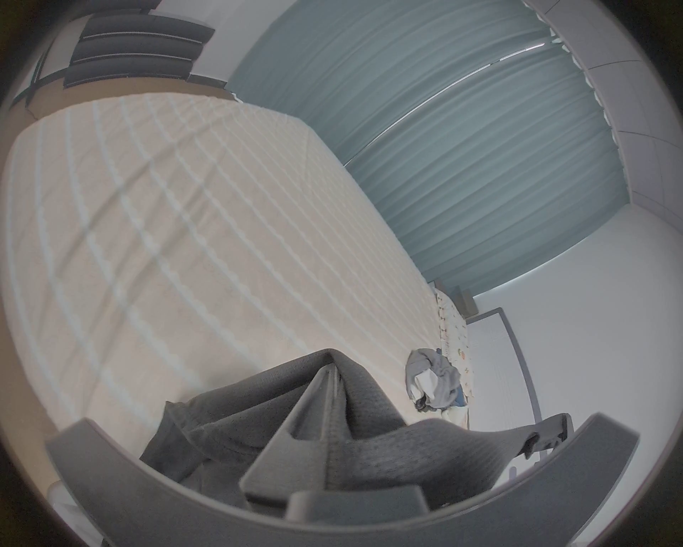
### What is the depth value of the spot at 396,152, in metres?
1.24

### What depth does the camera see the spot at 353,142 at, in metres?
1.29

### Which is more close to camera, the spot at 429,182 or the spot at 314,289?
spot at 314,289

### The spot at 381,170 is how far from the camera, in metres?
1.35

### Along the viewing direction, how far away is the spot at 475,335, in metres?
1.24

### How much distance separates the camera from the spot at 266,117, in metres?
0.65

